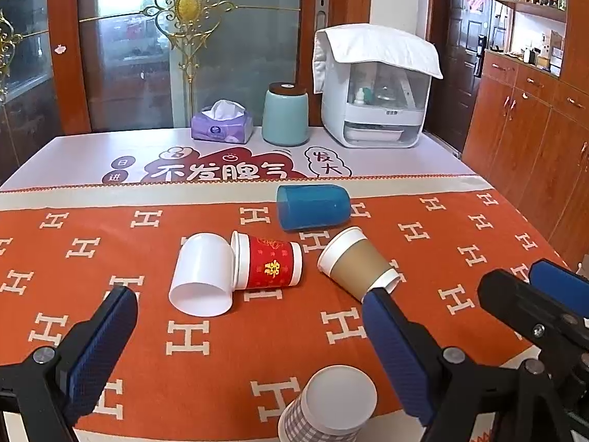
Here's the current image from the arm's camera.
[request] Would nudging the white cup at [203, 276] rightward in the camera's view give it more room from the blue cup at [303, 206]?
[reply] no
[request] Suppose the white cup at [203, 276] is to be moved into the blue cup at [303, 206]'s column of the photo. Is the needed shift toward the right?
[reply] yes
